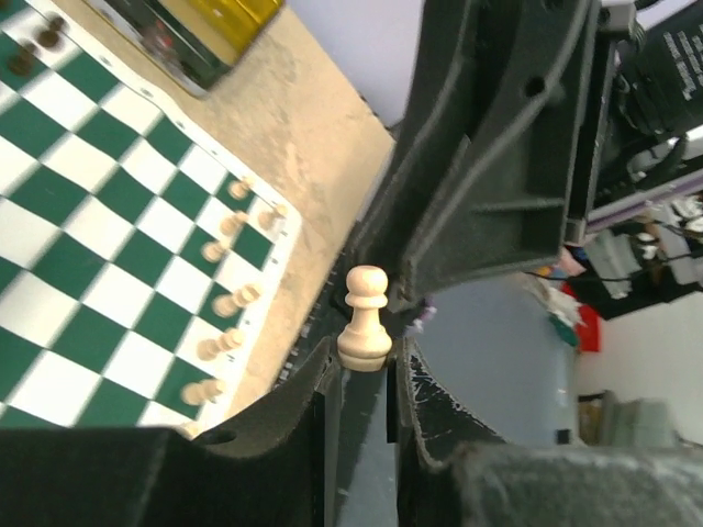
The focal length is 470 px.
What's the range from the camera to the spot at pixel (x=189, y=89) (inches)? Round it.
18
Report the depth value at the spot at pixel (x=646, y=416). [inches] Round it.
77
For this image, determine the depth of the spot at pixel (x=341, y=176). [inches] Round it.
24
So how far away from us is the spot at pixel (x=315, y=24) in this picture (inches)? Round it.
28
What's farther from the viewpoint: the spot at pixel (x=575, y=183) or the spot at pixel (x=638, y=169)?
spot at pixel (x=638, y=169)
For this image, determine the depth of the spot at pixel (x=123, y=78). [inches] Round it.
17
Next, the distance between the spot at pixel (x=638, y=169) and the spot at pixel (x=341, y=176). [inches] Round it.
15
